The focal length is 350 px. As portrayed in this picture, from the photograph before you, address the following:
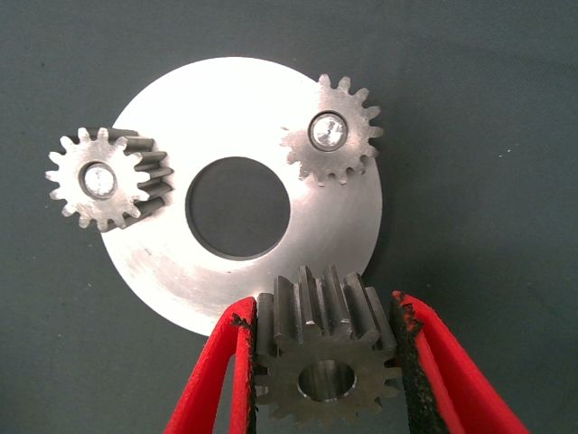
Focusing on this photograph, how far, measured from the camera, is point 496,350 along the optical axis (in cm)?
18.7

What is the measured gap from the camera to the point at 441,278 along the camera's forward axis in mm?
179

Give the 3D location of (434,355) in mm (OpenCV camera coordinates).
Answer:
(30, 31, 74)

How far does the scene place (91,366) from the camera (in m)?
0.189

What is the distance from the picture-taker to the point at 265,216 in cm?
17.1

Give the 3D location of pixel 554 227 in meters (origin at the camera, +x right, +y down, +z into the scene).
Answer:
(0.131, 0.008, 0.173)

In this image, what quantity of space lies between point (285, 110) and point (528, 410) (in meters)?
0.212

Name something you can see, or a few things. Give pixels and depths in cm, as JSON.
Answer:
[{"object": "smaller gear", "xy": [326, 362], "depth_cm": 9.0}, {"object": "round steel plate", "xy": [163, 281], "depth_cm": 17.3}]

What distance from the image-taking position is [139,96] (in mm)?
156

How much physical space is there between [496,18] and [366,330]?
154 millimetres

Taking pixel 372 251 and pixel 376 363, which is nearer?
pixel 376 363

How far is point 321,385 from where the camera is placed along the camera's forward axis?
0.090 m

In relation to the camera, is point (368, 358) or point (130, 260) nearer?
point (368, 358)

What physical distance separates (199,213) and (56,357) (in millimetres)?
116

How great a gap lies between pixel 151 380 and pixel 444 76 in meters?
0.217

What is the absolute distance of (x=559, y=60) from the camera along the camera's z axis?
15.7 centimetres

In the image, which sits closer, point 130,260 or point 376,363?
point 376,363

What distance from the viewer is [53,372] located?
0.626 ft
